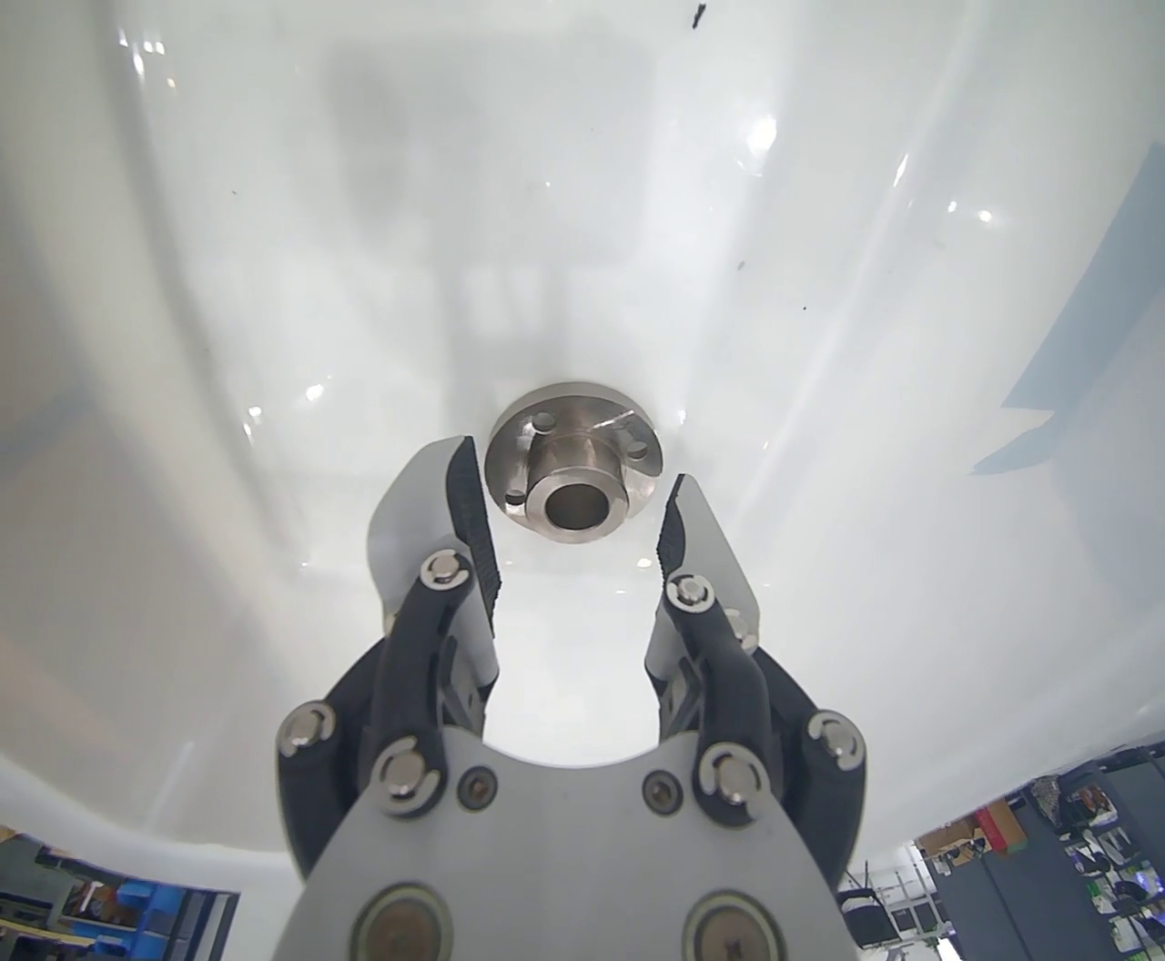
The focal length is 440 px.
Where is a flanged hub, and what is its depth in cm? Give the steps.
Location: (570, 446)
Endpoints: (497, 422), (649, 498)
Span in the image = √((649 − 497)² + (498 − 422)²) = 170 px
Real span ≈ 5.3 cm
Depth = focal length × real span ÷ span in the image = 440 × 5.3 ÷ 170 = 13.7 cm
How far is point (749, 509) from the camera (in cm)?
16.3
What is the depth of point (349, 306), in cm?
10.9
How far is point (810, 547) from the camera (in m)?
0.178
